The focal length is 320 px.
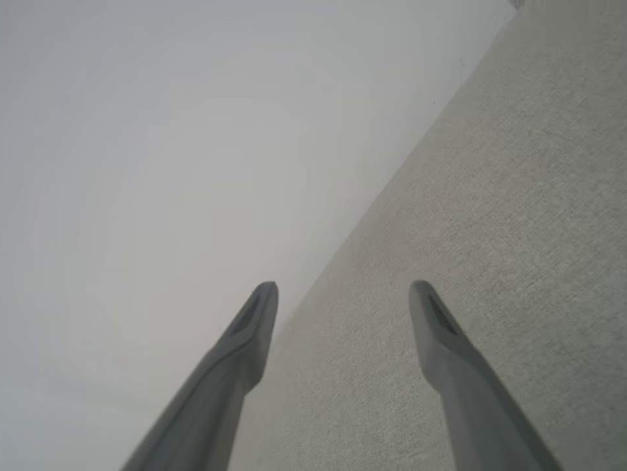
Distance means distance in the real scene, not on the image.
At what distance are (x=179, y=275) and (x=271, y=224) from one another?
23.6cm

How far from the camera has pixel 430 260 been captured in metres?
0.25

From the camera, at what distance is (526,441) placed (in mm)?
55

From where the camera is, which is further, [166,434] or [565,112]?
[565,112]

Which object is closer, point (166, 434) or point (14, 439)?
point (166, 434)

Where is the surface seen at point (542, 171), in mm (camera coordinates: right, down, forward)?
(142, -40, 189)

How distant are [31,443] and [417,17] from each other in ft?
4.79

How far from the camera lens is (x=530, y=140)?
0.21 m

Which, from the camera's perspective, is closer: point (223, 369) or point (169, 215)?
point (223, 369)

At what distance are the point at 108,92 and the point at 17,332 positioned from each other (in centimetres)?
64.9

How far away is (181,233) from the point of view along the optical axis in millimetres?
651

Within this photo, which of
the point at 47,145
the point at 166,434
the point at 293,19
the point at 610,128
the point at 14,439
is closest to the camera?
the point at 166,434

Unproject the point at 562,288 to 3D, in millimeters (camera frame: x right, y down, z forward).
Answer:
(124, 27, 151)

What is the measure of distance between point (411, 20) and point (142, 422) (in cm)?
121.3

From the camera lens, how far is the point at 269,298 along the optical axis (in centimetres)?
10.1

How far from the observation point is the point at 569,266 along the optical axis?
5.99 inches

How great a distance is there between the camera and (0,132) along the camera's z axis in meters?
0.54

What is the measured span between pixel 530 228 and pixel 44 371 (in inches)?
44.59

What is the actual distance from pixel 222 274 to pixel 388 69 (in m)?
0.51

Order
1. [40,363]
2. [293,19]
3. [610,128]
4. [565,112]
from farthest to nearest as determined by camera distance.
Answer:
[40,363] > [293,19] > [565,112] > [610,128]

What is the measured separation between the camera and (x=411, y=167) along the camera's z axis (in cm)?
36.0

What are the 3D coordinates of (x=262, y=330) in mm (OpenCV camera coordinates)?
(-14, 27, 93)

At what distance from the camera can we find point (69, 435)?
36.83 inches
